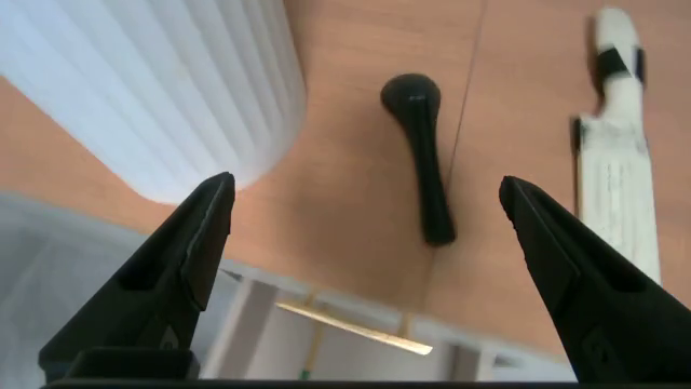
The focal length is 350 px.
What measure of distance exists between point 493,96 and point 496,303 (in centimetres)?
20.5

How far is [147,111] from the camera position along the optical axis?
19.0 centimetres

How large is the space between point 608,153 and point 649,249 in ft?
0.277

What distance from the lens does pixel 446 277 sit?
0.264 metres

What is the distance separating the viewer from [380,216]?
0.940ft

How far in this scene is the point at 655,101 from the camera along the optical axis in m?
0.346

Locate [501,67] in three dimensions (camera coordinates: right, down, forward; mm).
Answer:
(168, -134, 374)

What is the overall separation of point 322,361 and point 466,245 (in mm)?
433

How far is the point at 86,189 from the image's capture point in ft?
1.003

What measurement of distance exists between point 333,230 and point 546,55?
1.009 feet

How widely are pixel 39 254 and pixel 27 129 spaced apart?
106.2 centimetres

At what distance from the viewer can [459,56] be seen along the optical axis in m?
0.378

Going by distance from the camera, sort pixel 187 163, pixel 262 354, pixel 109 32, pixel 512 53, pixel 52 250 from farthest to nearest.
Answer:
1. pixel 52 250
2. pixel 262 354
3. pixel 512 53
4. pixel 187 163
5. pixel 109 32

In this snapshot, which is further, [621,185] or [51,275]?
[51,275]

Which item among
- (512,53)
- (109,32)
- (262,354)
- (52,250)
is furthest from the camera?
(52,250)

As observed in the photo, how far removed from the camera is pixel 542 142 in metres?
0.323

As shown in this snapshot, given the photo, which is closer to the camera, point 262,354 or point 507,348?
point 507,348

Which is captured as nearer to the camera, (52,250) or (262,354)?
(262,354)

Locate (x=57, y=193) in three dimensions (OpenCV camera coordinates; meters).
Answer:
(-0.251, 0.001, 0.309)

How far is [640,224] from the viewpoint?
0.267 m

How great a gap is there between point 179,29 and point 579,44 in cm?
41.8

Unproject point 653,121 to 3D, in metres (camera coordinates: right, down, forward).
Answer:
(0.294, -0.068, 0.333)

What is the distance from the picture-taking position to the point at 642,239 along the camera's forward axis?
0.261 meters
